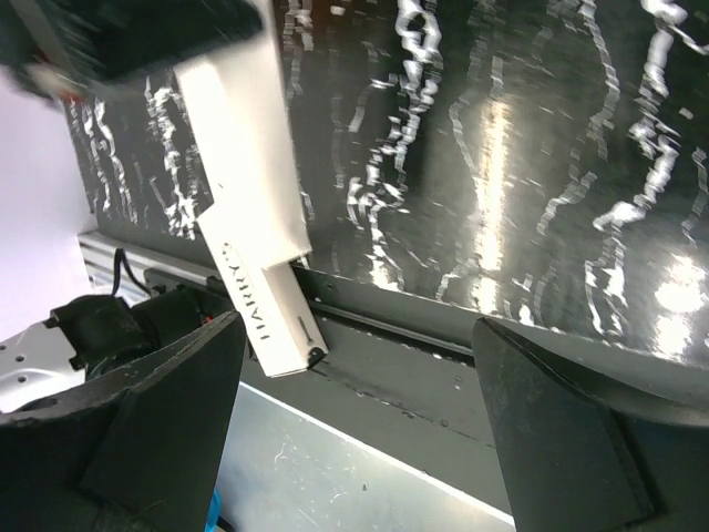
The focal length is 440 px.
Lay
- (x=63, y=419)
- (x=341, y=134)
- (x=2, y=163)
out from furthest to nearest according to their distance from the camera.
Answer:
1. (x=2, y=163)
2. (x=341, y=134)
3. (x=63, y=419)

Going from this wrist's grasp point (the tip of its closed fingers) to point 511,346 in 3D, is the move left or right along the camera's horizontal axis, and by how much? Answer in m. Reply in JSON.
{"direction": "right", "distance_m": 0.041}

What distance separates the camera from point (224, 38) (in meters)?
0.18

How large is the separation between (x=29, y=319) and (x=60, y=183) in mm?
212

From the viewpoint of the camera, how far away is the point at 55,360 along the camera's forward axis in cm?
37.7

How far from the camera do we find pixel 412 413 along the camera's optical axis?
14.10 inches

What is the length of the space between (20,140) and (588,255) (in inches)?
28.24

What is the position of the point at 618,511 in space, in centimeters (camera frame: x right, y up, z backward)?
(4.1, -3.8, -6.7)

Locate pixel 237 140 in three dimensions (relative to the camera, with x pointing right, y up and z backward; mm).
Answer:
(-59, 64, -212)

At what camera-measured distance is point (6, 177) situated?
0.59 metres

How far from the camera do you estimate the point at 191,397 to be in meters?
0.10

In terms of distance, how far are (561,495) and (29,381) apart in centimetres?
42.8

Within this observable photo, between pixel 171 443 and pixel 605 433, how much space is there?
85mm

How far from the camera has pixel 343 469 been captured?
441 mm

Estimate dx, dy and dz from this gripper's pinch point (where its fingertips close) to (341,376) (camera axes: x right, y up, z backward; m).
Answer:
(-0.014, -0.077, -0.248)

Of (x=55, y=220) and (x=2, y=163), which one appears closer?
(x=2, y=163)

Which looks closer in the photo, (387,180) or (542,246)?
(542,246)

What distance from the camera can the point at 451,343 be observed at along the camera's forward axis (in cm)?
32.6

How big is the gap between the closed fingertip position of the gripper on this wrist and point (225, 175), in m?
0.13

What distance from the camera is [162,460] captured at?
0.09 metres

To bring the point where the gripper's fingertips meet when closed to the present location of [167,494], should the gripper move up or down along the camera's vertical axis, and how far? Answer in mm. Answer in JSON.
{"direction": "down", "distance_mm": 29}

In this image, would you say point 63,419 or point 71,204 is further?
point 71,204

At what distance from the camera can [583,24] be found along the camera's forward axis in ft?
0.69

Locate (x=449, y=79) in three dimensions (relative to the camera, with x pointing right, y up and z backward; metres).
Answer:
(0.054, 0.115, -0.259)

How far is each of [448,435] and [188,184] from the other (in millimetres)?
352

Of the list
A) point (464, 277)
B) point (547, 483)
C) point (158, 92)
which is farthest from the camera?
point (158, 92)

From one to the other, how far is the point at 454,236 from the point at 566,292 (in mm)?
77
